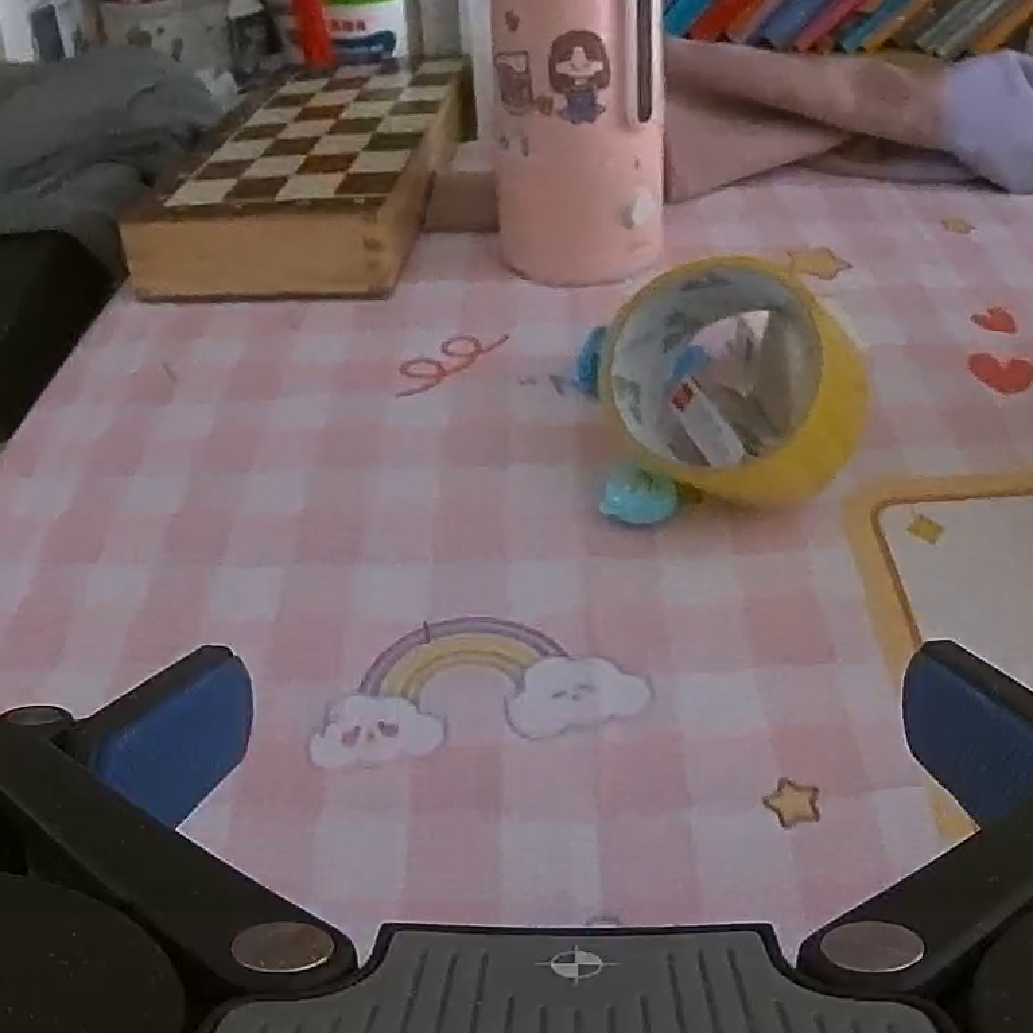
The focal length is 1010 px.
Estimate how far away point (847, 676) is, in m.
0.307
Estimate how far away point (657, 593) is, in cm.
33.9
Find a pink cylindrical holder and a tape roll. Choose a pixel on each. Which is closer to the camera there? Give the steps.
Pink cylindrical holder: pixel (574, 11), depth: about 43.1 cm
Tape roll: pixel (814, 376), depth: about 32.7 cm
Comparison: 32.7 < 43.1
Answer: tape roll
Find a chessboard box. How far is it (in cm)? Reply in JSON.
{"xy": [342, 243], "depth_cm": 48.8}
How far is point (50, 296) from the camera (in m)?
0.498
